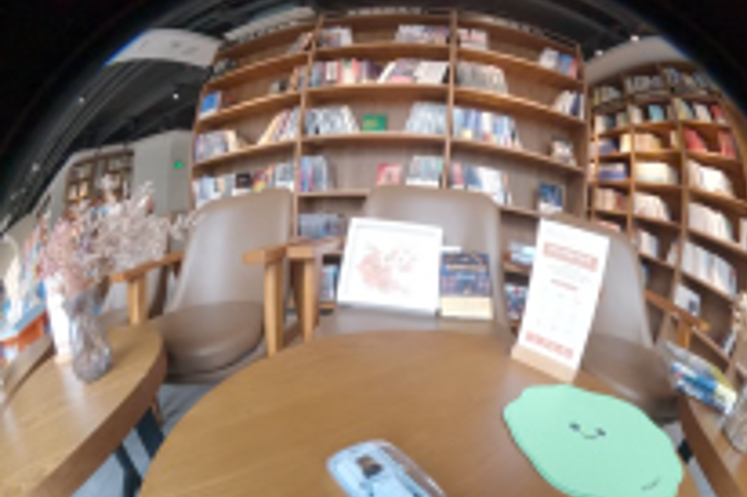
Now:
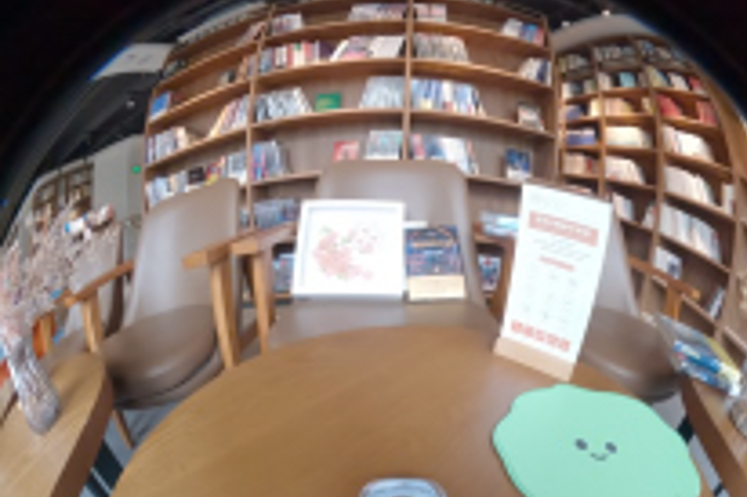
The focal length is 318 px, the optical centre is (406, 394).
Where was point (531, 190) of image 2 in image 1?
[546, 223]
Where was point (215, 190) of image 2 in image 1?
[268, 197]
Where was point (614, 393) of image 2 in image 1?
[609, 396]
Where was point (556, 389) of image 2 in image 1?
[559, 387]
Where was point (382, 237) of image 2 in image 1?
[421, 258]
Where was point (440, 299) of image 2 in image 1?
[469, 318]
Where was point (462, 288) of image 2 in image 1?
[489, 309]
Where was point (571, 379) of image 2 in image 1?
[573, 382]
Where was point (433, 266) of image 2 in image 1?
[464, 288]
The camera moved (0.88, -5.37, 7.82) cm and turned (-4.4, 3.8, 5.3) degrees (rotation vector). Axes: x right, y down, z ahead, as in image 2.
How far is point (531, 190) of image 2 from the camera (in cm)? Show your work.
Match in image 1: (546, 223)
Lens distortion: too large to triangulate
Estimated depth ≈ 27.7 cm
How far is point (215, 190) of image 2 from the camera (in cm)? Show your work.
Match in image 1: (268, 197)
Lens distortion: too large to triangulate
Estimated depth ≈ 72.1 cm
